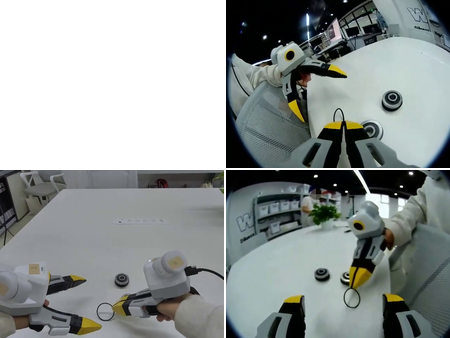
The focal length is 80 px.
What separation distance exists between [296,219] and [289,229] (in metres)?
0.57

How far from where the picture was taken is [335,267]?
269 mm

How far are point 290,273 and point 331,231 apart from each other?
26.11 inches

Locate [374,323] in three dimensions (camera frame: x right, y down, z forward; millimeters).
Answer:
(66, 128, 103)

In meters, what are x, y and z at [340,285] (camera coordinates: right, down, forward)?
(0.004, 0.080, 0.201)

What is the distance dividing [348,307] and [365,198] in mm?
5286

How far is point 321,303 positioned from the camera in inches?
6.00

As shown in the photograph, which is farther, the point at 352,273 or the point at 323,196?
the point at 323,196

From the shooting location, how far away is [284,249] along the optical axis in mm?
444

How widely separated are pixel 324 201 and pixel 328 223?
3026mm

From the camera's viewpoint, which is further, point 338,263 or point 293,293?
point 338,263

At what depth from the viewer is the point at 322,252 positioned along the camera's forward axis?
374mm

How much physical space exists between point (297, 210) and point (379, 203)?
433.3 cm

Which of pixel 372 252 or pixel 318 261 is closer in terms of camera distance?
pixel 372 252

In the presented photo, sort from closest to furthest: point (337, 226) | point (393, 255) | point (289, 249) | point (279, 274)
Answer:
point (279, 274), point (393, 255), point (289, 249), point (337, 226)

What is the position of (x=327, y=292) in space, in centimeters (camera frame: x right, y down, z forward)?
(-2.7, 9.1, 18.1)

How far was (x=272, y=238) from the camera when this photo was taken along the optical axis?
5.778 feet

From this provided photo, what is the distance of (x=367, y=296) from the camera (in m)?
0.16

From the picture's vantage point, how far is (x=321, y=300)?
16.1cm

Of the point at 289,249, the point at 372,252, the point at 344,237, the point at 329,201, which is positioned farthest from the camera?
the point at 329,201

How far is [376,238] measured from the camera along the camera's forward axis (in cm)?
17.2

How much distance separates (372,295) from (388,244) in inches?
5.65

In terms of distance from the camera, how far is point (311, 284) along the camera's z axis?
0.20m
